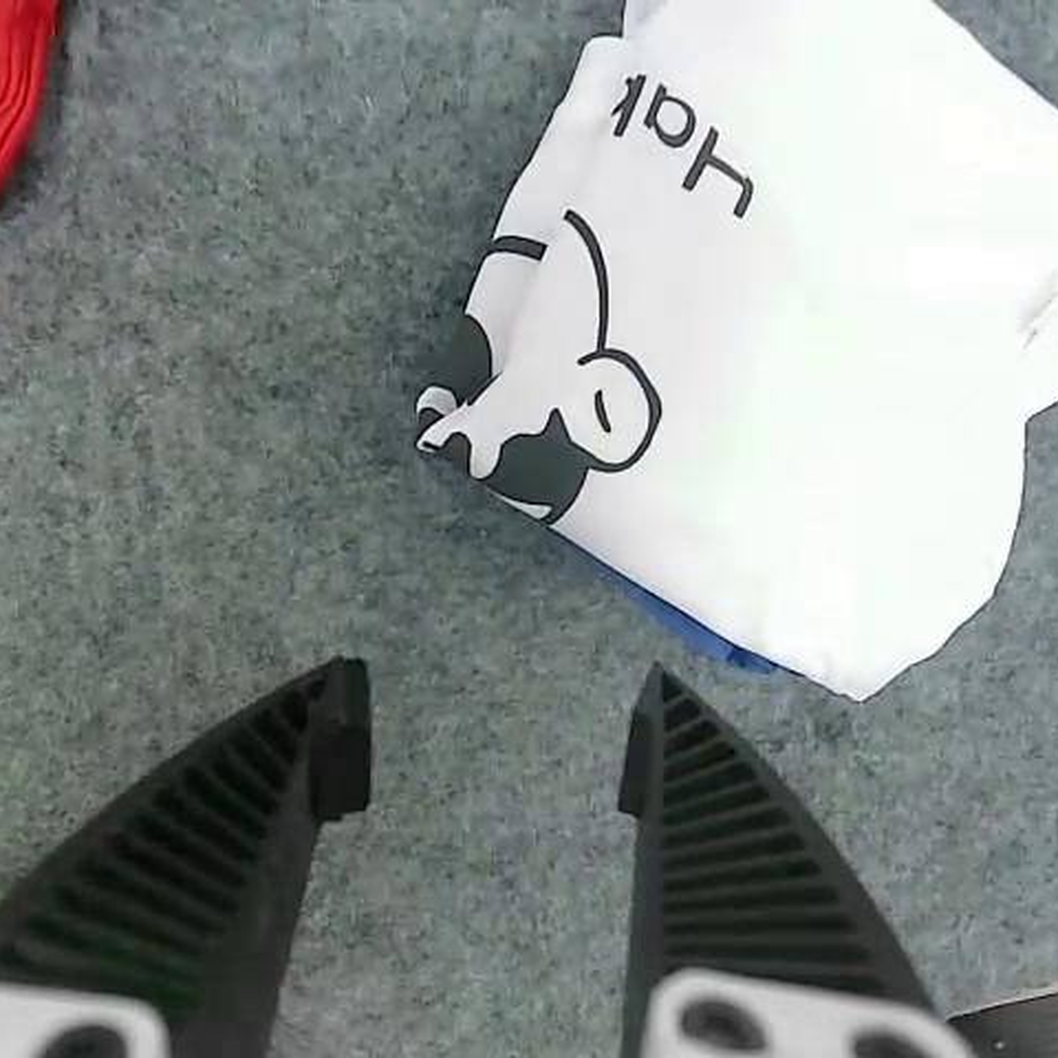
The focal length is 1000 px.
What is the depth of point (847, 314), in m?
0.236
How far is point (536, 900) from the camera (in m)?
0.283
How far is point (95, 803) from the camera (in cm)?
25.8
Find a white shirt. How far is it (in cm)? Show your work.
Position in the image: (814, 375)
Endpoints: (521, 172), (1027, 437)
Size in pixels = √((1027 − 521)² + (437 − 172)²) = 571 px
Actual size ≈ 14.0 cm
Distance = focal length × actual size ÷ size in pixels = 1000 × 14.0 ÷ 571 = 24.5 cm
